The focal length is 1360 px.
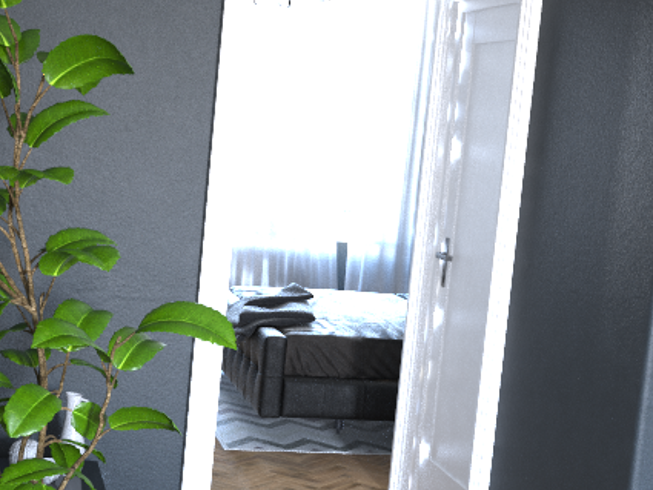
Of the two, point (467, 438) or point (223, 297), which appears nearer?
point (223, 297)

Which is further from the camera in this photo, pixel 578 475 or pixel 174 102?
pixel 174 102

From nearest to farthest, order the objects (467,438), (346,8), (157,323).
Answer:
(157,323) → (467,438) → (346,8)

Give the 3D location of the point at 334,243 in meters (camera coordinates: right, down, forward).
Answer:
(0.06, -0.01, 9.52)

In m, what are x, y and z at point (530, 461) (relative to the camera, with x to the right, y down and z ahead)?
(0.70, 0.75, 4.66)

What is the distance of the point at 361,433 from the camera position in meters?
7.17

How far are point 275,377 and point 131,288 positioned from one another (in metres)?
2.04

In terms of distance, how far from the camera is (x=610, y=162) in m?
4.23

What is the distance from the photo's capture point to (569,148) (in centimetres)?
454

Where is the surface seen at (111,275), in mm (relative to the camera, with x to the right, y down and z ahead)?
(-727, 105, 4653)

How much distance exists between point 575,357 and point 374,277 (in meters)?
5.29

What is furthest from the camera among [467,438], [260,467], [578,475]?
[260,467]

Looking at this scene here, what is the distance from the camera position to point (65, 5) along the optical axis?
4.53 metres

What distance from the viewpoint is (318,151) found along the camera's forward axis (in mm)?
9447

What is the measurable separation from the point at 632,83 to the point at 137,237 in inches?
67.9

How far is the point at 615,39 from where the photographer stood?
14.0 feet

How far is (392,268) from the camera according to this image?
31.7ft

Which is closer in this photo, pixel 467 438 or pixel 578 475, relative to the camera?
pixel 578 475

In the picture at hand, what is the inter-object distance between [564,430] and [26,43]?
82.1 inches

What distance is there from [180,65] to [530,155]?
128cm

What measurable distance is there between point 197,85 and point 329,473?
233 centimetres

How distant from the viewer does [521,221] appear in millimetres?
4902

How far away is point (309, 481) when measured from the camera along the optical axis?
6.11 meters
